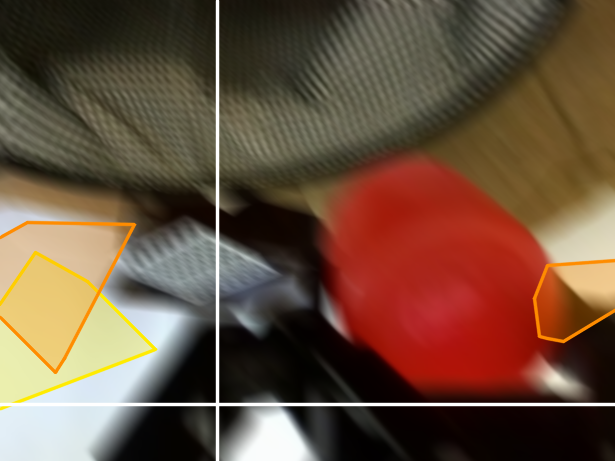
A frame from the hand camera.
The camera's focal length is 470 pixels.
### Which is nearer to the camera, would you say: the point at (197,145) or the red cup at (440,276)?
The red cup at (440,276).

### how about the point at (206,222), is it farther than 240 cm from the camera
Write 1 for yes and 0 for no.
0

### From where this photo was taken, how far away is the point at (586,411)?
Approximately 7.6 cm.

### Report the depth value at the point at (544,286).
Approximately 12.9 cm.

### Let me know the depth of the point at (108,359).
Approximately 180.7 cm.

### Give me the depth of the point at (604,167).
Approximately 41.9 cm.

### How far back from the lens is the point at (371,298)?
Approximately 13.2 cm.

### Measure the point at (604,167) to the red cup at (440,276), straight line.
Approximately 38.1 cm.

